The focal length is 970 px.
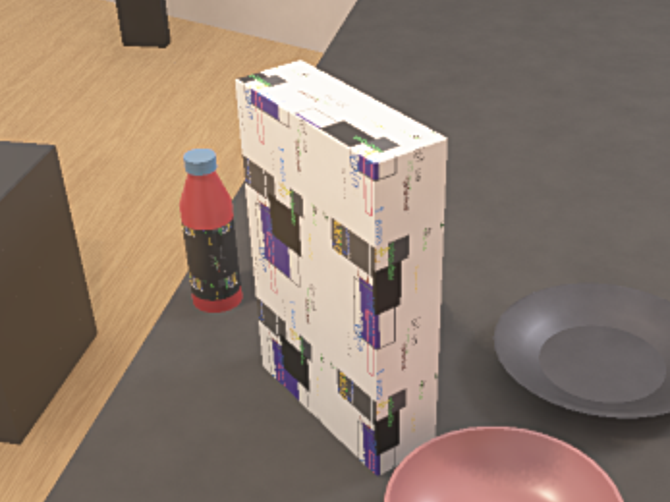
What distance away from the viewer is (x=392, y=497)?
28.05 inches

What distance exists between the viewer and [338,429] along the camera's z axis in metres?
0.809

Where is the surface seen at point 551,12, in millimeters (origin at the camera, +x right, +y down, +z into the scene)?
(370, -406, 1704)

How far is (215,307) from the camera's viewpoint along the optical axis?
0.978 metres

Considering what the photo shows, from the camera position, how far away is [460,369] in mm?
891

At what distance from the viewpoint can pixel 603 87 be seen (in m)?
1.427

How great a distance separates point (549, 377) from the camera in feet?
2.860

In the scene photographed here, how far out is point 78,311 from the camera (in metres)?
2.215

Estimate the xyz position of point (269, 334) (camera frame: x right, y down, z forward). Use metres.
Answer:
(-0.059, 0.075, 0.867)

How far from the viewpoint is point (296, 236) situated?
75.7 cm

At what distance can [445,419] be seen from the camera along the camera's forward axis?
834 millimetres
